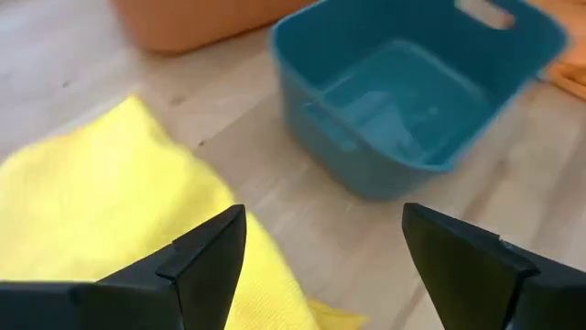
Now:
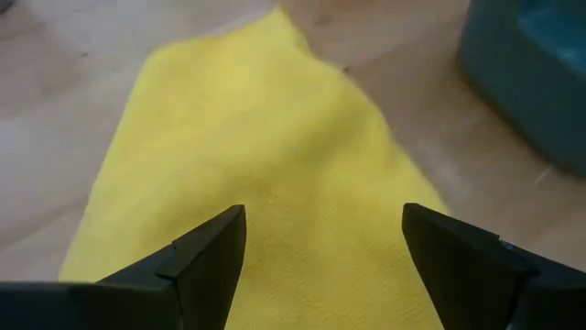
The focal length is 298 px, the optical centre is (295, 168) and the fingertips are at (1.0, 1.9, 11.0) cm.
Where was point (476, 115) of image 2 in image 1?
[305, 164]
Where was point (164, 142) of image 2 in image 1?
[30, 248]
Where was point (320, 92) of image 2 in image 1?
[175, 176]
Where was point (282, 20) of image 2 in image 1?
[136, 107]
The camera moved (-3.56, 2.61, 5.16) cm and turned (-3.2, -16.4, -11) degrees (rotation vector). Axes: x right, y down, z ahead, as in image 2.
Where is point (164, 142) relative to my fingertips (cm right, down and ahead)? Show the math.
Same point in image 1: (30, 248)
Lens distortion: small
Corrected for the turn = (30, 248) rotated by (3.2, 16.4, 11) degrees = (149, 183)
Shift in y = 183 - 142 = 41 px
Pixels from centre = 183 - 168 = 15 px
Depth = (focal length * move down - pixels from centre * move ahead) / shift = (298 * 2.61 - 15 * 5.16) / 41 = (777.78 - 77.4) / 41 = 700.38 / 41 = 17.1 cm
Right of the camera = (x - centre x) * depth / focal length = (164 - 295) * 17.1 / 298 = -7.5 cm
Down from the camera = (y - centre y) * depth / focal length = (142 - 168) * 17.1 / 298 = -1.5 cm
From the fingertips = (right, down, depth) - fingertips = (-7.5, -1.5, 17.1) - (1.0, 1.9, 11.0) = (-8.5, -3.4, 6.1) cm
Between the fingers? no
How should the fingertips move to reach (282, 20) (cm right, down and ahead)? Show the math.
Same point in image 1: (136, 107)
Lens distortion: small
Corrected for the turn = (136, 107) rotated by (3.2, 16.4, 11) degrees = (246, 77)
Shift in y = 77 - 20 = 57 px
Pixels from centre = 77 - 168 = -91 px
Depth = (focal length * move down - pixels from centre * move ahead) / shift = (298 * 2.61 - (-91) * 5.16) / 57 = (777.78 - (-469.56)) / 57 = 1247.34 / 57 = 21.9 cm
Right of the camera = (x - centre x) * depth / focal length = (282 - 295) * 21.9 / 298 = -1.0 cm
Down from the camera = (y - centre y) * depth / focal length = (20 - 168) * 21.9 / 298 = -10.9 cm
From the fingertips = (right, down, depth) - fingertips = (-1.0, -10.9, 21.9) - (1.0, 1.9, 11.0) = (-2.0, -12.8, 10.9) cm
Between the fingers? no
